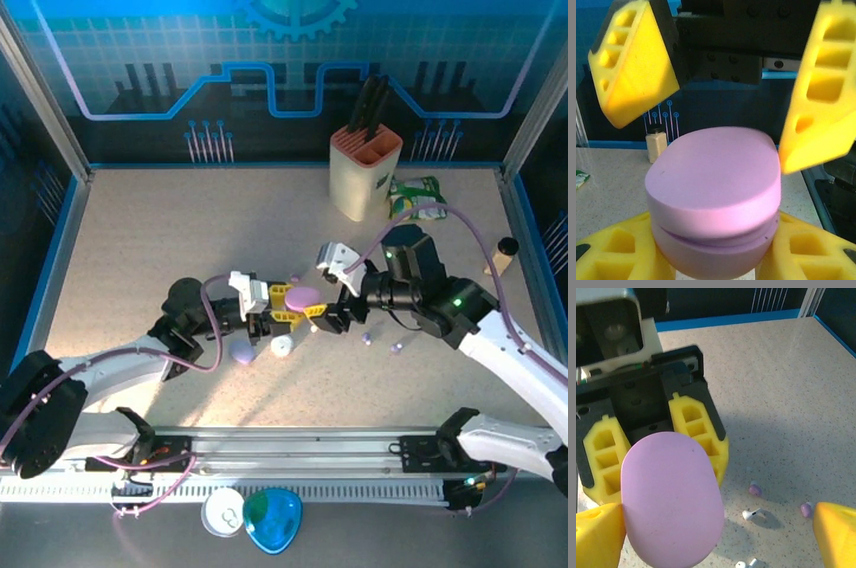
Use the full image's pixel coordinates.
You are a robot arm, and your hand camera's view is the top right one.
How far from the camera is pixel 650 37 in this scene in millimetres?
120

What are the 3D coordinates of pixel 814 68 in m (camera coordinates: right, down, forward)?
(0.034, -0.024, 0.077)

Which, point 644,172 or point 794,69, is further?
point 644,172

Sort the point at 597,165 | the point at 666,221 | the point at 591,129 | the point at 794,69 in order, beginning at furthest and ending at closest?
1. the point at 591,129
2. the point at 597,165
3. the point at 794,69
4. the point at 666,221

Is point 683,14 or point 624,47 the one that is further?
point 683,14

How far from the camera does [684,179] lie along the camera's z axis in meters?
0.063

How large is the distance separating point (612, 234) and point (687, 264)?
0.025 m

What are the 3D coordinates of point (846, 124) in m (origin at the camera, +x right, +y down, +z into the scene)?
(0.042, -0.005, 0.073)

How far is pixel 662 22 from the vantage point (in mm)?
127

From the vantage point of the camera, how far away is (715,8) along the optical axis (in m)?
0.136

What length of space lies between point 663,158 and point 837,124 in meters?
0.057

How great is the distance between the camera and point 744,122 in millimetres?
708

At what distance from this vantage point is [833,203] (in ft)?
1.350

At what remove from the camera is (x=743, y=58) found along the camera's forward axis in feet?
0.461

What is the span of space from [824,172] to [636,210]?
43.5cm

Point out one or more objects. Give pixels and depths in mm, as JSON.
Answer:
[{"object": "case", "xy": [713, 192], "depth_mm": 57}]

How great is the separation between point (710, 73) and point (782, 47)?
0.177ft

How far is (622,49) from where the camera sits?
10.8 centimetres
